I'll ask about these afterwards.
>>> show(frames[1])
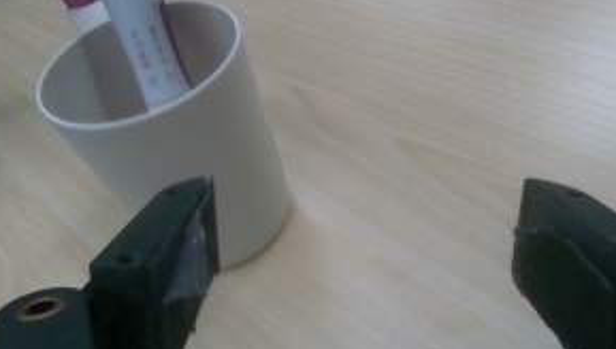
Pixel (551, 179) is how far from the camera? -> 21 cm
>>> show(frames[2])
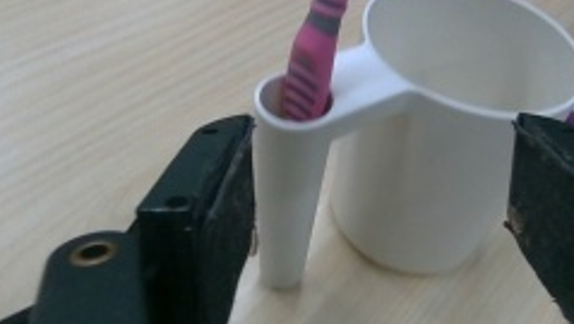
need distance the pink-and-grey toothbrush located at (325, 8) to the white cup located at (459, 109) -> 5 cm
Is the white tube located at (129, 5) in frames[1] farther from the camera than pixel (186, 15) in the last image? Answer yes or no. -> no
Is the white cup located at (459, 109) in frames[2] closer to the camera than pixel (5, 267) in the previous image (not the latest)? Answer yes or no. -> yes
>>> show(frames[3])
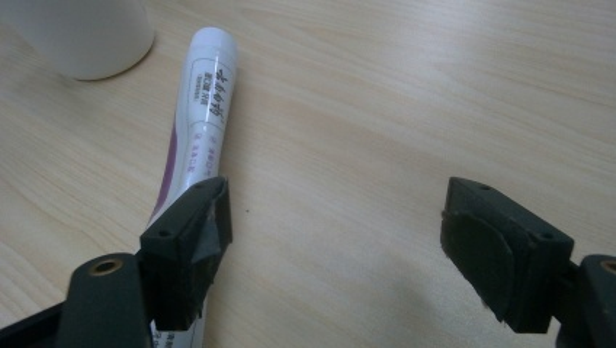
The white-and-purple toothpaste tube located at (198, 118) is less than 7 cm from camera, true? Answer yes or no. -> no
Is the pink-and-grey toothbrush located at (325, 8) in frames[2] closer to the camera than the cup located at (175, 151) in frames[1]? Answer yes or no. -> yes
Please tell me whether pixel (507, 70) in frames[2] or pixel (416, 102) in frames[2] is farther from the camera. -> pixel (507, 70) in frames[2]
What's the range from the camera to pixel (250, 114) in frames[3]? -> 18 cm
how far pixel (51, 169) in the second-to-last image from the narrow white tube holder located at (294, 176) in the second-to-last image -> 14 cm
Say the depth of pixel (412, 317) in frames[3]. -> 12 cm
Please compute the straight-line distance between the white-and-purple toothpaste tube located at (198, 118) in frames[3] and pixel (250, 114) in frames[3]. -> 4 cm
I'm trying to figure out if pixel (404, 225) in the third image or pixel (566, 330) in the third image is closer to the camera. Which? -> pixel (566, 330) in the third image
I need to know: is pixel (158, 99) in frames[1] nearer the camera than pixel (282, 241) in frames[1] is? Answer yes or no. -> yes
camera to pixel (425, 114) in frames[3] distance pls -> 17 cm
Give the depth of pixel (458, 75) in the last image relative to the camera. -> 18 cm
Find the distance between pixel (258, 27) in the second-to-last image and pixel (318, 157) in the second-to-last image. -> 19 cm
